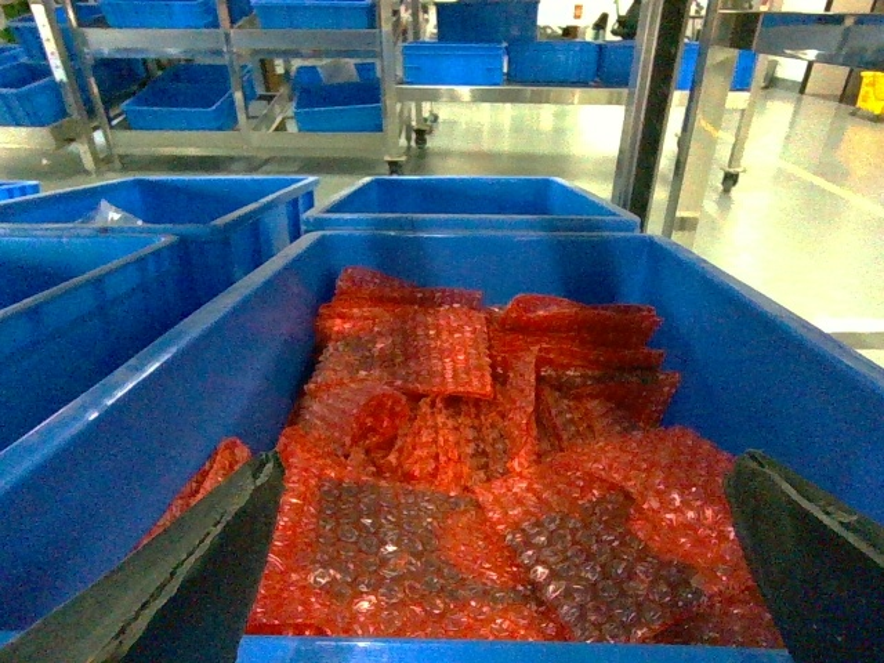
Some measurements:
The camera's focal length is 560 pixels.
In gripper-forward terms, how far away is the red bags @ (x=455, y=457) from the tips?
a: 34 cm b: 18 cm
b
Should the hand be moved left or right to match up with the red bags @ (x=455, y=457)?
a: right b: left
b
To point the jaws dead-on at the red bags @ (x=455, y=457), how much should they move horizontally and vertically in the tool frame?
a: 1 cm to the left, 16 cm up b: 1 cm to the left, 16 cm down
b
